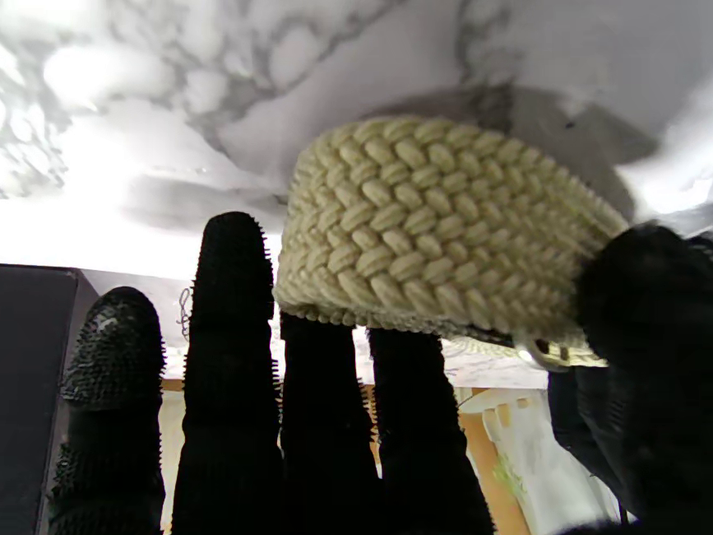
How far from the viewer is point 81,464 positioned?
0.09m

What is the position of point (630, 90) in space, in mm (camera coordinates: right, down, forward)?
(50, -33, 88)

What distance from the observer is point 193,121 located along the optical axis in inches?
3.43

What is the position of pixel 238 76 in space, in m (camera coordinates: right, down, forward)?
(-0.020, -0.033, 0.077)

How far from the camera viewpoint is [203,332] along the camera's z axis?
0.317 feet

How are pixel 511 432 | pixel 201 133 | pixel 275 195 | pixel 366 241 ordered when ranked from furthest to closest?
1. pixel 511 432
2. pixel 275 195
3. pixel 201 133
4. pixel 366 241

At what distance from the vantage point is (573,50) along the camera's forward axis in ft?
0.25

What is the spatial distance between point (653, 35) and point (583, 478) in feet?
4.62

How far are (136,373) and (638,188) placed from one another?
0.439ft

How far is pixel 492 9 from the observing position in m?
0.07

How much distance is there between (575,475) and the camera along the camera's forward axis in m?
1.22

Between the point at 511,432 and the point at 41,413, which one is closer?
the point at 41,413

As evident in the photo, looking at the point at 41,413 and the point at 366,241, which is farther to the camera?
the point at 41,413

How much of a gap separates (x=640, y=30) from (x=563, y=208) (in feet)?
0.10

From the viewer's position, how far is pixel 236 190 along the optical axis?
111 mm

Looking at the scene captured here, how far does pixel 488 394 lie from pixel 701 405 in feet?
3.88

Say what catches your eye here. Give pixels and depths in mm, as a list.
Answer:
- braided roll [432, 225]: 69 mm

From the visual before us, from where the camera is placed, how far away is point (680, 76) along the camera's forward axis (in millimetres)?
85
